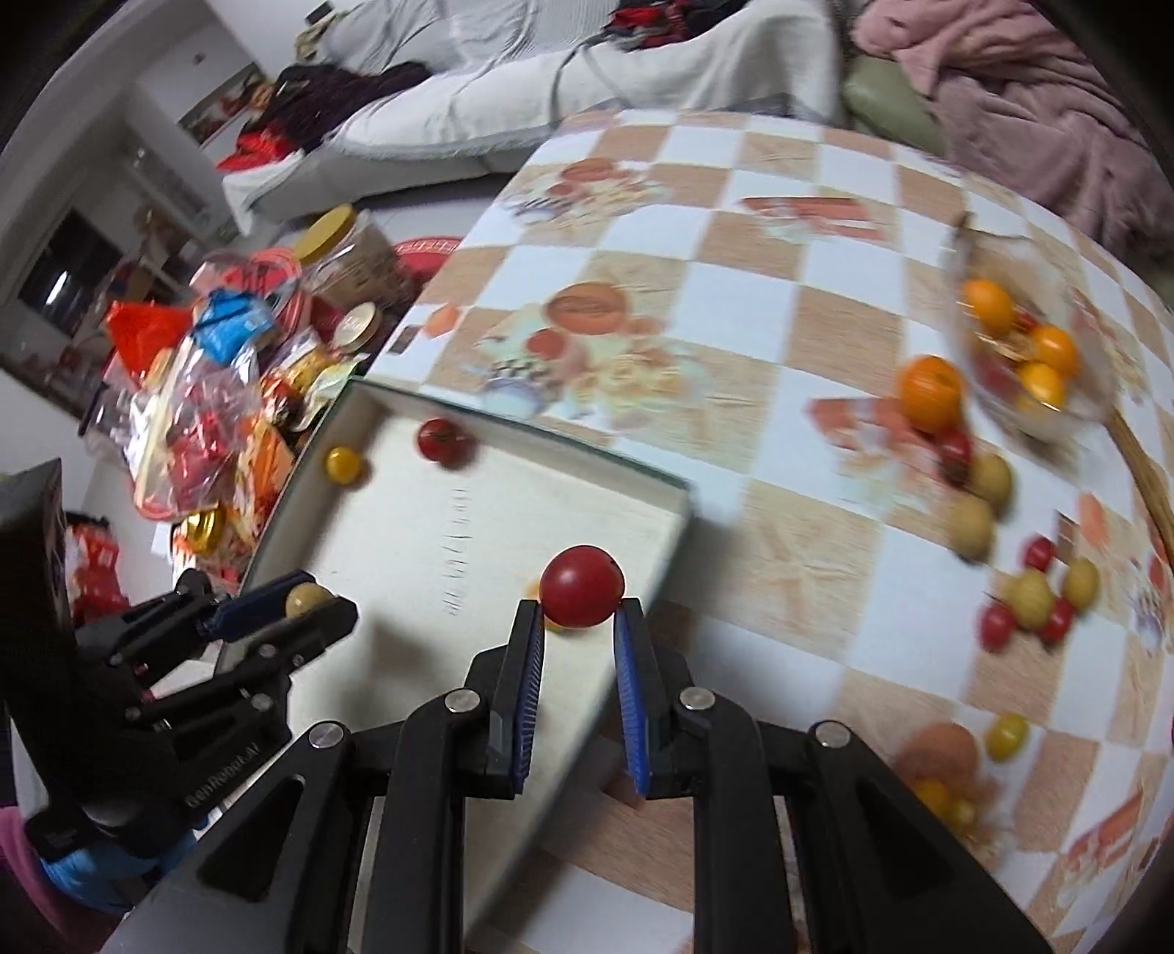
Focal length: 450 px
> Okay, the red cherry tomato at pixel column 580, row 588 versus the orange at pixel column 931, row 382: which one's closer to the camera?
red cherry tomato
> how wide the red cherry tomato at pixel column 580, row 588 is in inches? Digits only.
0.9
